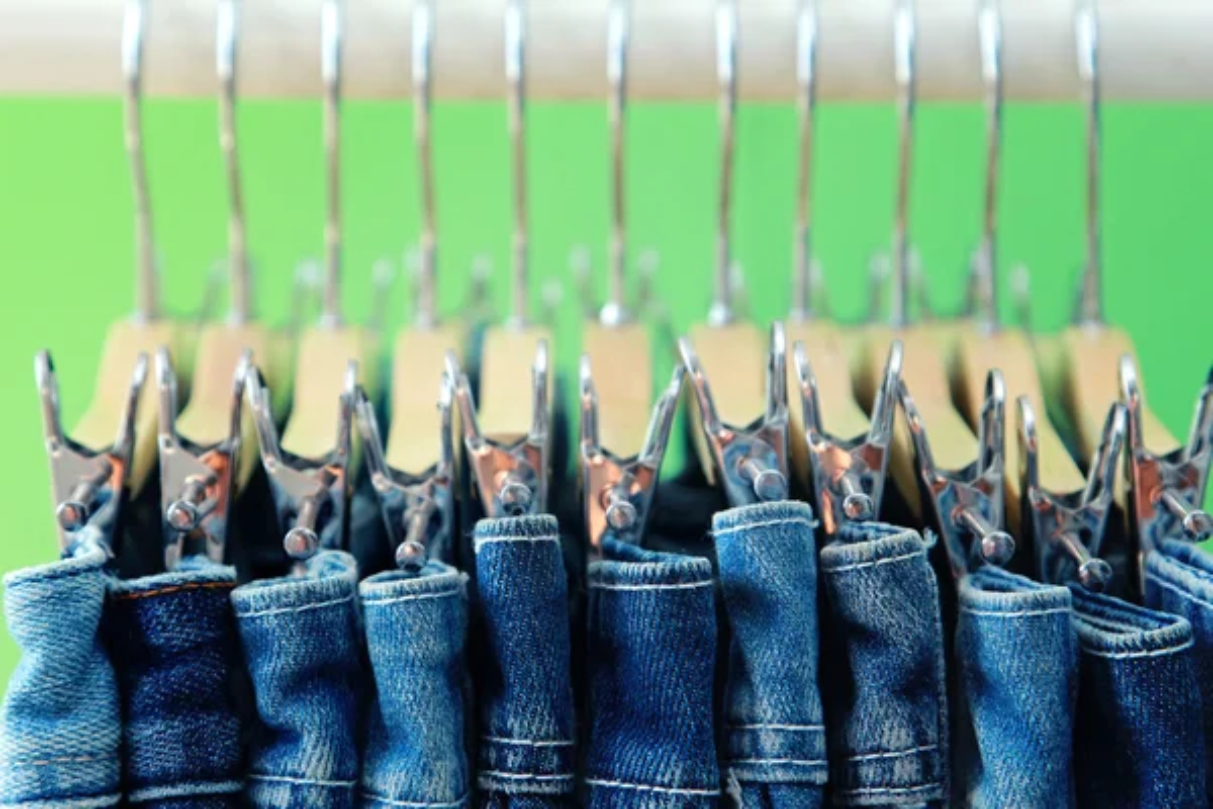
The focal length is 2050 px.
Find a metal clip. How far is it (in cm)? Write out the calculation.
Pixel: (197, 472)
Edges: (166, 348), (174, 569)
Size in the image = sqrt((174 - 166)^2 + (569 - 348)^2) = 221 px
Physical size ≈ 5.8 cm
Depth = focal length * physical size / size in the image = 2050 * 5.8 / 221 = 53.8 cm
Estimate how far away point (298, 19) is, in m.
0.541
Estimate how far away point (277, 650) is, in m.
0.501
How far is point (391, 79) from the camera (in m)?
0.561
